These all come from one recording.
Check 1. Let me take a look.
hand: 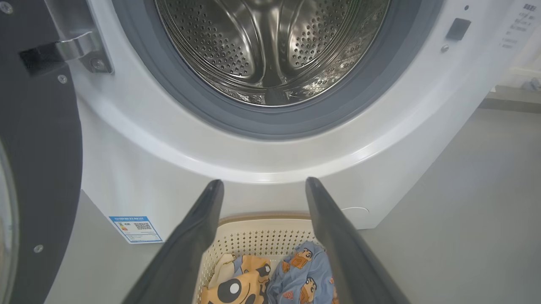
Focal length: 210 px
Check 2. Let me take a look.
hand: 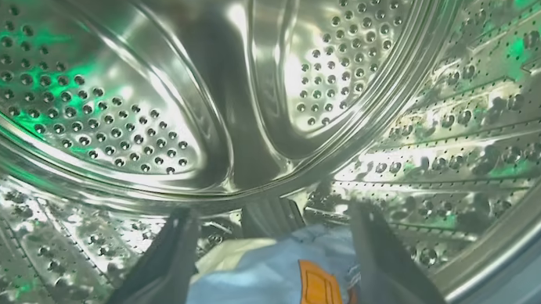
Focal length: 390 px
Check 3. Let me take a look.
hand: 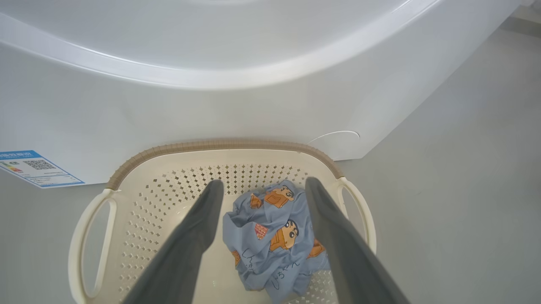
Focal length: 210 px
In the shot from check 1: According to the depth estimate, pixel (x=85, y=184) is 11 inches from the camera.
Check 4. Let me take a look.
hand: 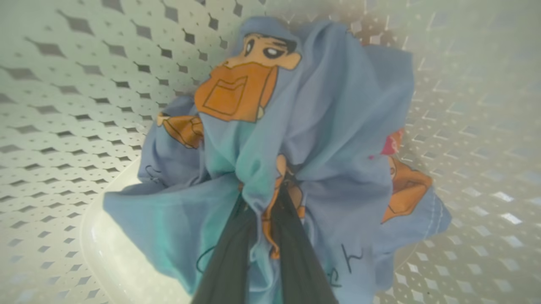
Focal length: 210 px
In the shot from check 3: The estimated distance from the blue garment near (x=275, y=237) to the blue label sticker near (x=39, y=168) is 13 inches.
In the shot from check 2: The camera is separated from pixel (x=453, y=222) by 12 inches.
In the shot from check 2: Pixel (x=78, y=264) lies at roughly 13 inches from the camera.
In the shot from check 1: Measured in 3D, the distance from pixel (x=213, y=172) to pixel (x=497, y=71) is 16 inches.
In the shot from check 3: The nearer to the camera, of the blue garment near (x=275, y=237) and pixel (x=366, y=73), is pixel (x=366, y=73).
